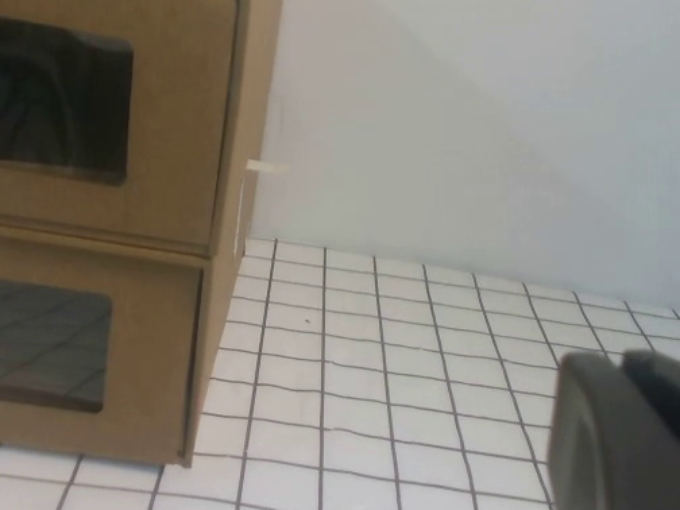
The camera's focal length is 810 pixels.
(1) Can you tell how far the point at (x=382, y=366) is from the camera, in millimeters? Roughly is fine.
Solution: Around 654 mm
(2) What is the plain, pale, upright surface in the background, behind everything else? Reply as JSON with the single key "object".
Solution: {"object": "wall"}
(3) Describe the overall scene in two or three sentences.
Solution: A brown cardboard structure with two dark rectangular panels or openings, one above the other, stands on the left of a white surface marked with a grid of dark lines. A plain pale wall rises behind it. A blurry dark grey object, likely part of the gripper, intrudes at the lower right.
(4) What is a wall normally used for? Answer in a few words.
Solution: Enclosing or dividing a space
